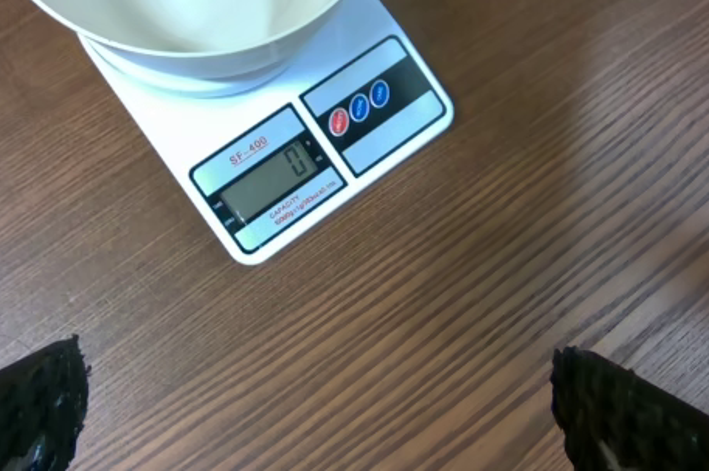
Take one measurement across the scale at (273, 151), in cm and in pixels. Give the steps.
Physical span ≈ 14.9 cm
Opposite edges: (162, 157), (381, 4)
Apparent span = sqrt((381 - 162)^2 + (157 - 4)^2) = 267 px
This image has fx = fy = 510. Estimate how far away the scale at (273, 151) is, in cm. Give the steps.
Depth = focal length * physical span / apparent span = 510 * 14.9 / 267 = 28.5 cm
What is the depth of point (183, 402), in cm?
26.8
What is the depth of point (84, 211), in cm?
27.8
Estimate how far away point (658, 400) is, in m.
0.072
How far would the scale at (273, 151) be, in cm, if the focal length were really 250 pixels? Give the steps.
Depth = focal length * physical span / apparent span = 250 * 14.9 / 267 = 14.0 cm
